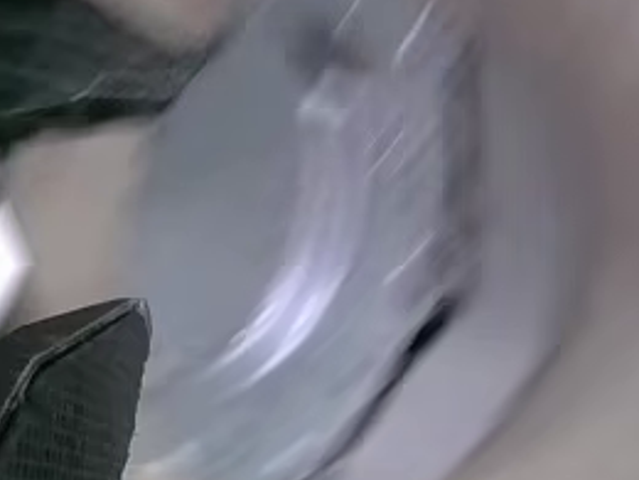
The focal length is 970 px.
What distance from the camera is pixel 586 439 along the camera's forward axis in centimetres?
16.0

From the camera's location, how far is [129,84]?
18.2 centimetres

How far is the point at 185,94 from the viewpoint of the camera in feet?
0.58

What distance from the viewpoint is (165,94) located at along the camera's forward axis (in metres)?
0.18

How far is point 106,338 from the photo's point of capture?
0.09 metres

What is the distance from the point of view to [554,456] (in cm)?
16.5

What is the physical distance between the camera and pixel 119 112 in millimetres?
187

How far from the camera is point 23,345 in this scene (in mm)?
82
